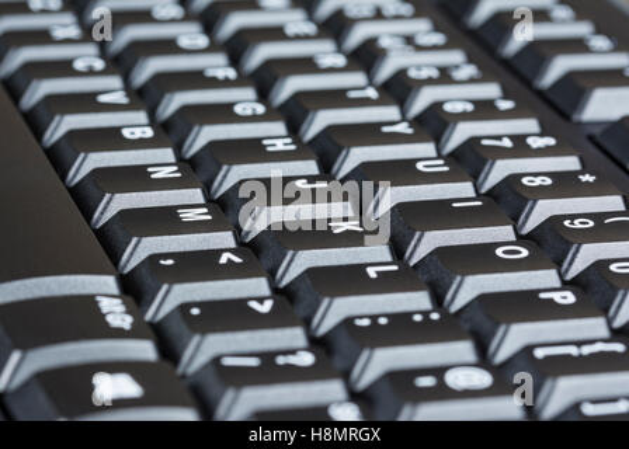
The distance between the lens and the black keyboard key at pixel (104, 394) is 195mm.
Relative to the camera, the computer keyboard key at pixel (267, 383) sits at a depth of 199mm.
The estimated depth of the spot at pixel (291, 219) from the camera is 226mm.
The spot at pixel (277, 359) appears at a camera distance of 203mm.
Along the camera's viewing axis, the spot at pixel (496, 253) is 222mm out.
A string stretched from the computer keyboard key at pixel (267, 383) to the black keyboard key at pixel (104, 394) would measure 16mm.
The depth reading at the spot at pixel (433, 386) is 201mm.
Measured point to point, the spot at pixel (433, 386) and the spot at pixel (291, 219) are 33mm apart.
